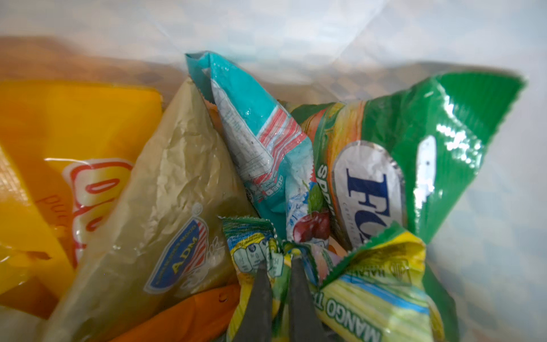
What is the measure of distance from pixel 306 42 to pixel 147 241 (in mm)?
100

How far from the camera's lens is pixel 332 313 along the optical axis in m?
0.072

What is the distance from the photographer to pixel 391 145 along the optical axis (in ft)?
0.223

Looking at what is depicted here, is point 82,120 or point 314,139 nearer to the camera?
point 82,120

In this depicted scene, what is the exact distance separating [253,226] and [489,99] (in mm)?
97

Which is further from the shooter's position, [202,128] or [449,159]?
[202,128]

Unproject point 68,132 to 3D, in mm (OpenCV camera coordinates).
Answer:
(-72, -13, 69)

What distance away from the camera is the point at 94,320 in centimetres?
6.6

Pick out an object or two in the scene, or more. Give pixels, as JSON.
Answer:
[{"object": "mango packet", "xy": [370, 283]}]

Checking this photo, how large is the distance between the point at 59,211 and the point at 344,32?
0.128 meters

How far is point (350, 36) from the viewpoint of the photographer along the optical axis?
76mm

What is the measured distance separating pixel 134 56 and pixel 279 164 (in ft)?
0.270

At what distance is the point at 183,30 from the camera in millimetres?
77

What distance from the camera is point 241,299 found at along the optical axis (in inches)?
3.52

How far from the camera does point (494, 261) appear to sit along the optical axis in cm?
7.7

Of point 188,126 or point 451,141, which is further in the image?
point 188,126

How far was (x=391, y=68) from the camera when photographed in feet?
0.239

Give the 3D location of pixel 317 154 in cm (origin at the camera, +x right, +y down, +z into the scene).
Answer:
(2.4, -0.9, 10.1)
